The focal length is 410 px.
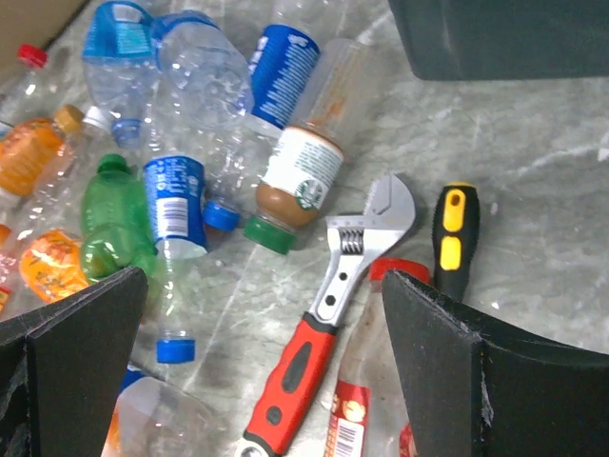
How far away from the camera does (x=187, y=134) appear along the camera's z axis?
1.197ft

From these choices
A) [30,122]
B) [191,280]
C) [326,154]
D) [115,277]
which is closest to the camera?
[115,277]

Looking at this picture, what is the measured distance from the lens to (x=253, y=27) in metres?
0.42

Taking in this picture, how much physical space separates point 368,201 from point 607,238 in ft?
0.51

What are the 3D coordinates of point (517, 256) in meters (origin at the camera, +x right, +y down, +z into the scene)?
(0.144, 0.019, 0.287)

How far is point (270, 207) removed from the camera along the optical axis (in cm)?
31.3

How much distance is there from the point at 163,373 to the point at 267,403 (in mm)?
115

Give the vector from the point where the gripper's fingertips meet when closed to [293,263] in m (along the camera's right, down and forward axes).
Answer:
(0.005, 0.011, 0.196)

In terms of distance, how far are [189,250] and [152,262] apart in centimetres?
3.6

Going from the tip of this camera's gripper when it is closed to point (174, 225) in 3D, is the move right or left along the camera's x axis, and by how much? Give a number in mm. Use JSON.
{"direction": "left", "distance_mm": 88}

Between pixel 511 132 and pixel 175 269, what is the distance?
274mm

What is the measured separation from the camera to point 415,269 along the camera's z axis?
0.28m

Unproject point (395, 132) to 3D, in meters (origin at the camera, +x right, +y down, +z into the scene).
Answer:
(0.073, -0.077, 0.338)

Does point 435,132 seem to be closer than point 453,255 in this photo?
No

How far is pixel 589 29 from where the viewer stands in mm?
238

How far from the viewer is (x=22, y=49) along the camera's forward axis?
48.4cm

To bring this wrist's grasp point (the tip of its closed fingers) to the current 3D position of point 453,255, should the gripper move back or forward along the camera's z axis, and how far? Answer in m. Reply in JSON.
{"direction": "forward", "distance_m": 0.129}

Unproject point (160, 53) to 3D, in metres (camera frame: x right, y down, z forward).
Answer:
(-0.124, -0.149, 0.344)

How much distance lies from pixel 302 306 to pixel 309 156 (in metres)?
0.12

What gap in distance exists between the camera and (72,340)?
0.10 meters

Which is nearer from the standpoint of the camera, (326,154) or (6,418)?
(6,418)

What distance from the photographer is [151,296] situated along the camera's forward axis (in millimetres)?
338

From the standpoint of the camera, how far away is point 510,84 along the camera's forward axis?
0.31 meters

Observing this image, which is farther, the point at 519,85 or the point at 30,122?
the point at 30,122

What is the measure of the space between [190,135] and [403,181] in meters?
0.19

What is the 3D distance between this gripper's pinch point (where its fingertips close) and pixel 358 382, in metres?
0.14

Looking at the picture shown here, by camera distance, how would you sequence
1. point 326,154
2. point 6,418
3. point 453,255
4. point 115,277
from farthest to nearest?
1. point 326,154
2. point 453,255
3. point 115,277
4. point 6,418
